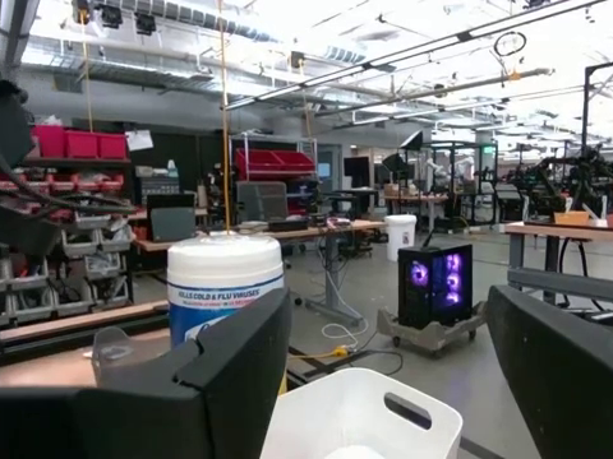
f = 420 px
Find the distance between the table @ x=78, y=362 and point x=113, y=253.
Approx. 1.85 m
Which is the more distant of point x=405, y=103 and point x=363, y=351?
Point x=405, y=103
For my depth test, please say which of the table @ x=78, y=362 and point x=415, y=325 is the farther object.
Point x=415, y=325
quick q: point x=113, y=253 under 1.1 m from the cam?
Nope
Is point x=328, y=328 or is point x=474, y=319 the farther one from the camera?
Point x=328, y=328
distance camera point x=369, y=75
Approx. 5.27 m
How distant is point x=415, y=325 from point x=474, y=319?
Approx. 0.33 m
